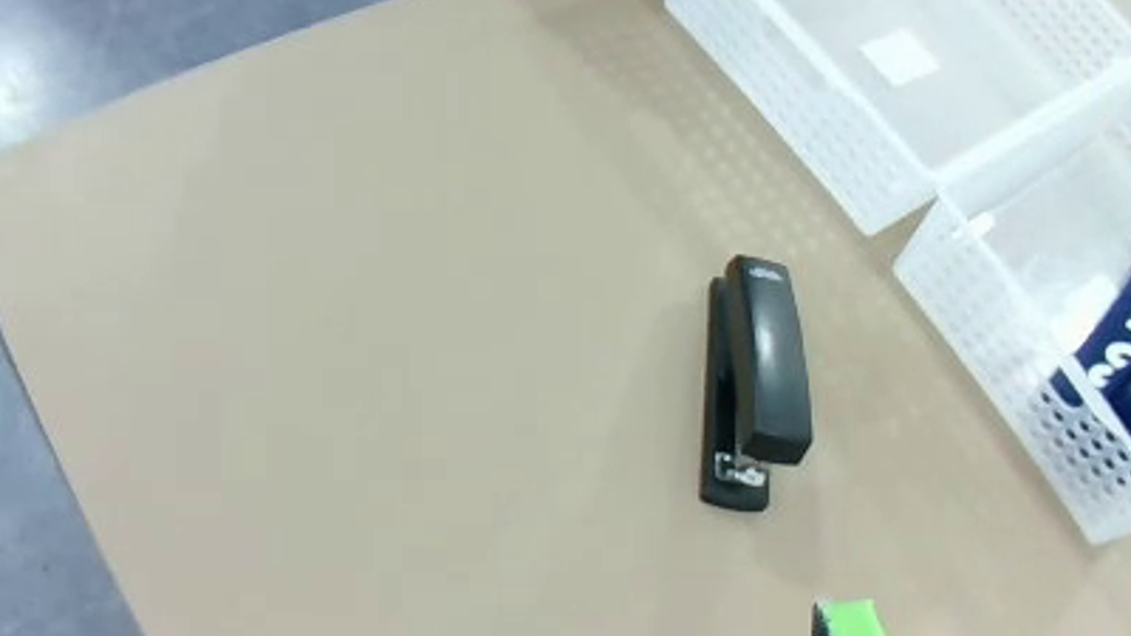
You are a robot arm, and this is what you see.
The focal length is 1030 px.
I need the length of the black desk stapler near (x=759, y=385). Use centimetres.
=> 11.8cm
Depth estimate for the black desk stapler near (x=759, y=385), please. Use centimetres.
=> 42.4cm
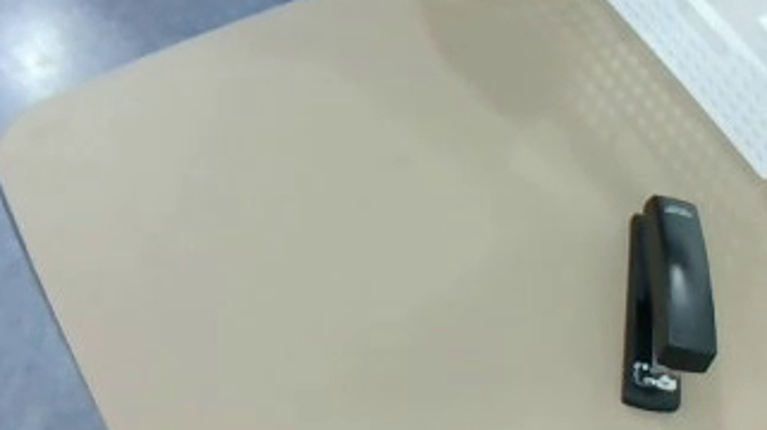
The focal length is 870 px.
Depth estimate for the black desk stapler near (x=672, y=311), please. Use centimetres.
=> 42.2cm
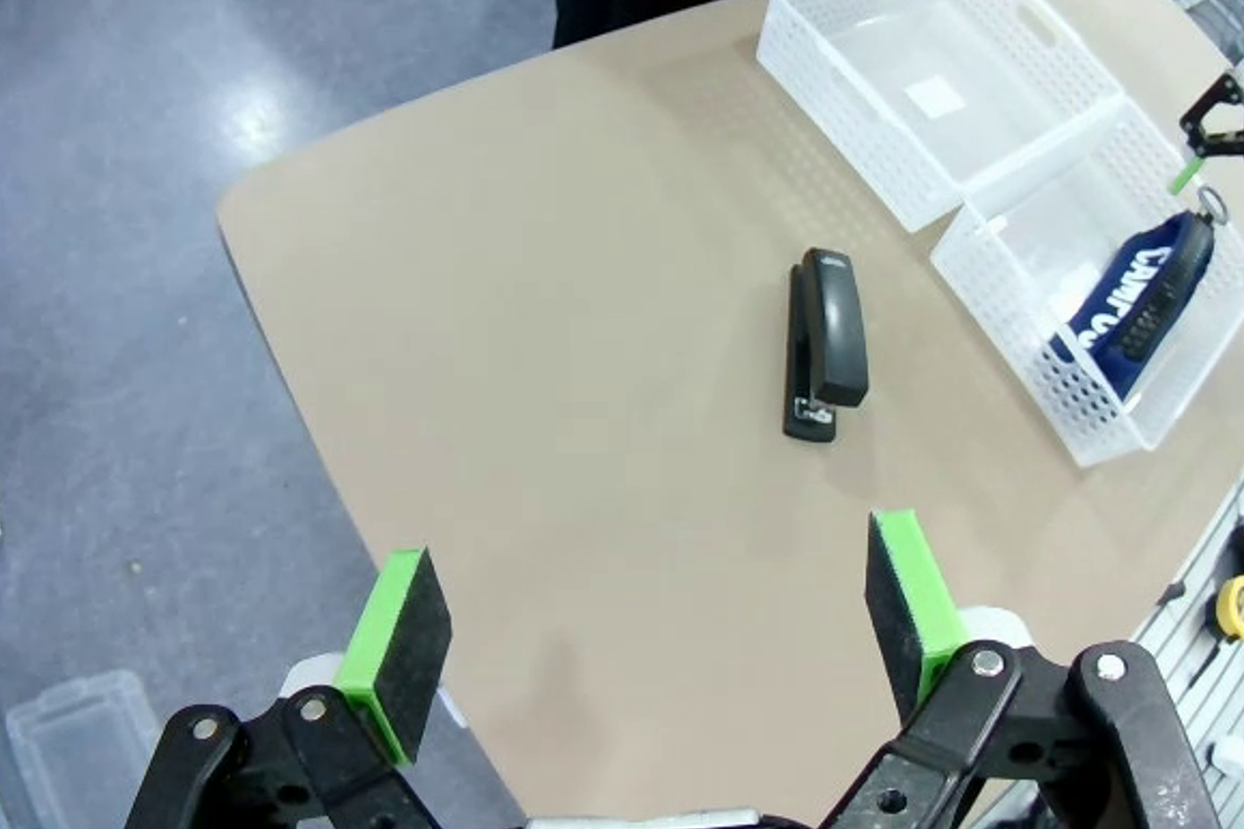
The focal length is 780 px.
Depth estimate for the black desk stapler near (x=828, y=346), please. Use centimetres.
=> 42.4cm
